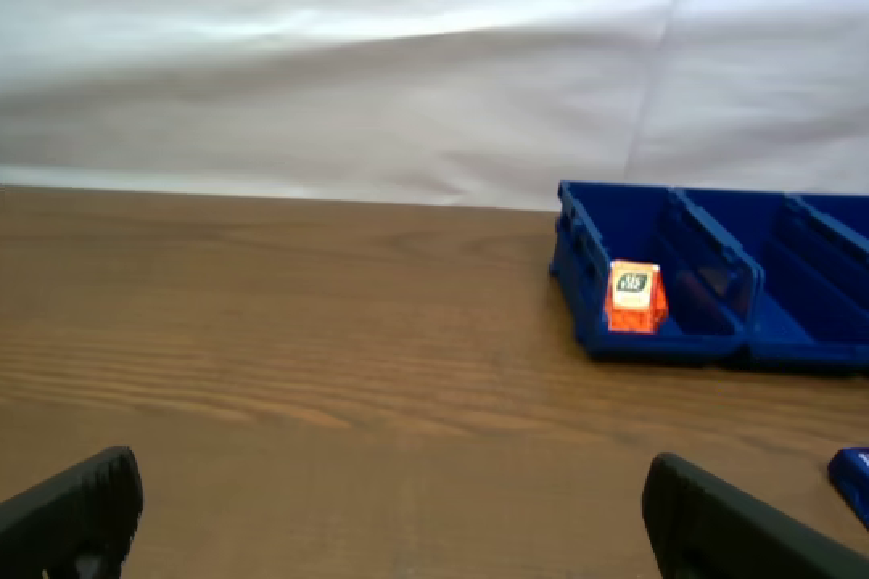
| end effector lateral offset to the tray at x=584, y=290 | right 5.2 in |
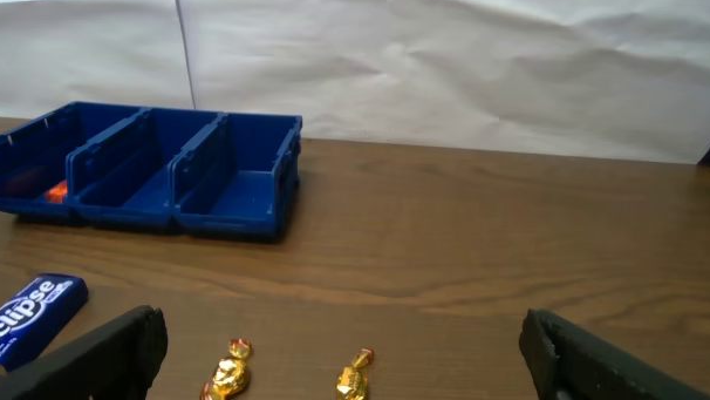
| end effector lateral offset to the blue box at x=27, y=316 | left 8.8 in |
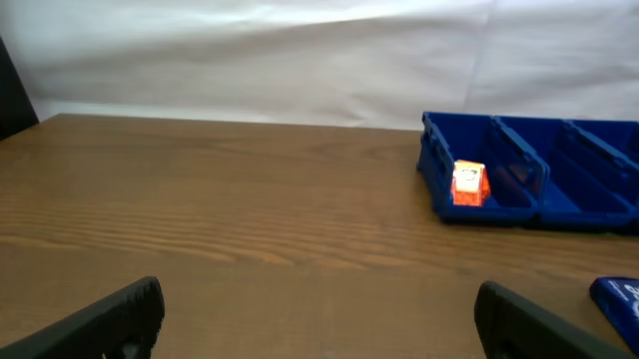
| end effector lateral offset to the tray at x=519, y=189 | right 8.6 in |
